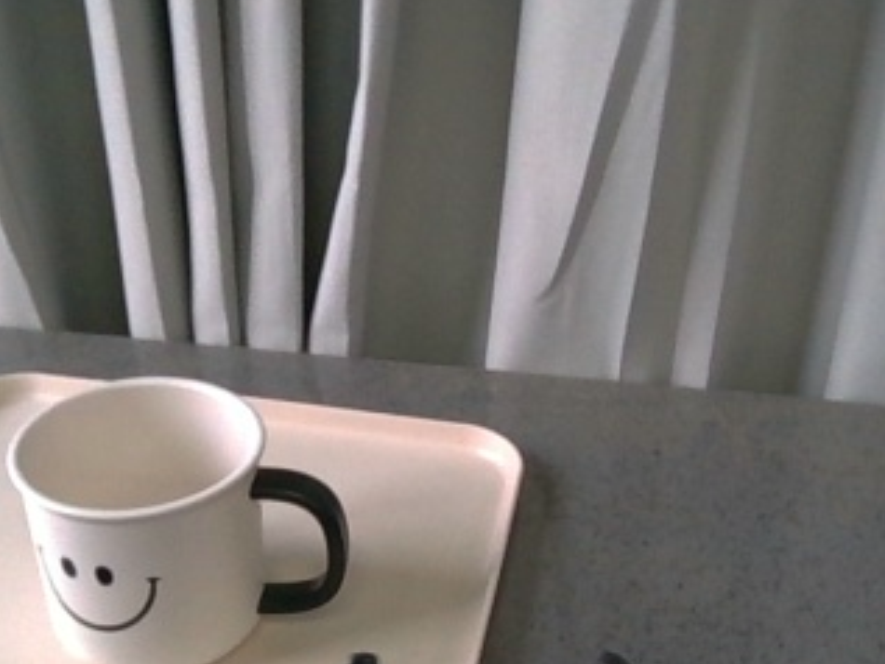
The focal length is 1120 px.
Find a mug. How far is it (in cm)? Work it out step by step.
Position in the image: (138, 472)
Edges: (136, 381), (226, 651)
Size in pixels = sqrt((226 - 136)^2 + (651 - 381)^2) = 285 px
True size ≈ 11.4 cm
Depth = focal length * true size / size in pixels = 1120 * 11.4 / 285 = 44.8 cm
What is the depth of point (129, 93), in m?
0.579
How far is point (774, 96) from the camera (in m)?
0.531
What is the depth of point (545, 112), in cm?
54.1
